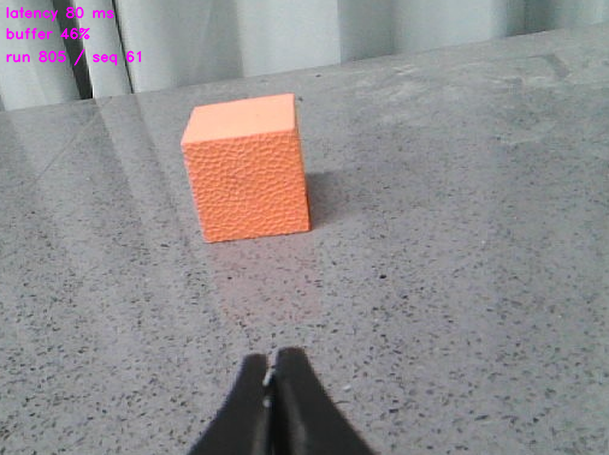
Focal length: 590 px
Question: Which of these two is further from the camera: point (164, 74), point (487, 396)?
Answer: point (164, 74)

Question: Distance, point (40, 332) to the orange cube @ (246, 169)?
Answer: around 126 mm

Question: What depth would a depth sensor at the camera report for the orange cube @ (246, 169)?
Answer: around 304 mm

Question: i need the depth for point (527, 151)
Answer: around 378 mm

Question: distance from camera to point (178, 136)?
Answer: around 497 mm

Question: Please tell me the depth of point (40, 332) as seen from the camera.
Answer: around 269 mm

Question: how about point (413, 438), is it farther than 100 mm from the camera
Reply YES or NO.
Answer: YES

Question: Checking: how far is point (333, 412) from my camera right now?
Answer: around 89 mm

